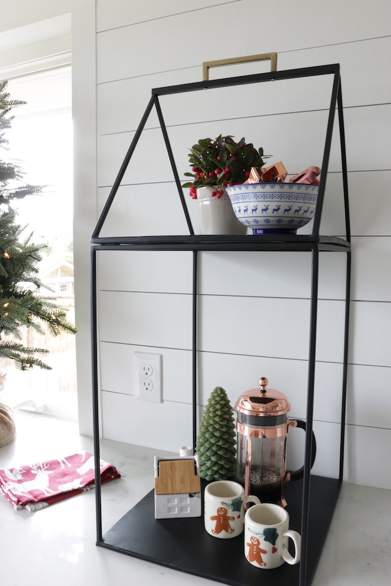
which is nearer, the copper french press at <265, 443> or the blue and white bowl

The blue and white bowl.

depth of the white outlet cover plate
Measure in m. Round it.

Approx. 1.6 m.

closer one? pixel <52, 132> / the copper lid of french press at <263, 401>

The copper lid of french press at <263, 401>.

